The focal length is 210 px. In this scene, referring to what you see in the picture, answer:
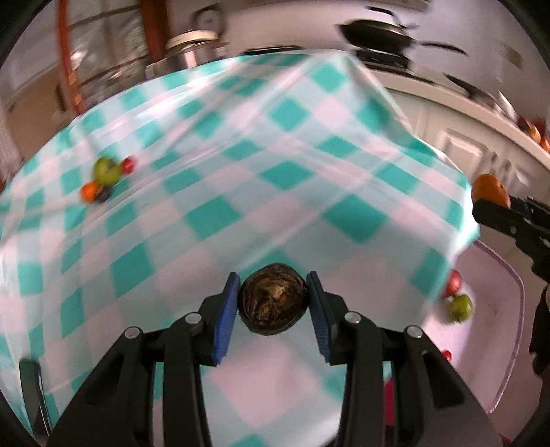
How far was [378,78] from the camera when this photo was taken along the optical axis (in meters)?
0.378

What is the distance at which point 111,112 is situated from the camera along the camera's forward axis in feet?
1.065

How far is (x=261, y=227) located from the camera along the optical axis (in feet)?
0.704

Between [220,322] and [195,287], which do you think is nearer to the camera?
[220,322]

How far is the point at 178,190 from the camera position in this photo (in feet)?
0.922

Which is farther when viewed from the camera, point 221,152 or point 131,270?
point 221,152

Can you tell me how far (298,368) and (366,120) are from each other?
1.261 feet

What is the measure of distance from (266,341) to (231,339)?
0.026 m

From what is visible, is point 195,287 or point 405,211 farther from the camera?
point 405,211

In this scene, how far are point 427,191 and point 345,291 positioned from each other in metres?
0.196

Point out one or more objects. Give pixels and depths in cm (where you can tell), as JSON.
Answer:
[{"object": "checked cloth", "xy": [213, 144], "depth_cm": 36.8}, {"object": "dark brown fruit", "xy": [273, 302], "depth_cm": 9.6}, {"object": "pale mat", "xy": [498, 309]}]

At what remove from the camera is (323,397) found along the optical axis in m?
0.104

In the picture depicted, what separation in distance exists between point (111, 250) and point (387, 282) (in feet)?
1.025

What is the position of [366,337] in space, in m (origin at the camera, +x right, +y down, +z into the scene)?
(0.033, 0.039, 0.063)

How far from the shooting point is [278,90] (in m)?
0.337

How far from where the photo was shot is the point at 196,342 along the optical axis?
0.216ft

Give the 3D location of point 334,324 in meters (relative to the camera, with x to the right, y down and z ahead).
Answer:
(0.023, 0.037, 0.072)

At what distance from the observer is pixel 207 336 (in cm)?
6.9
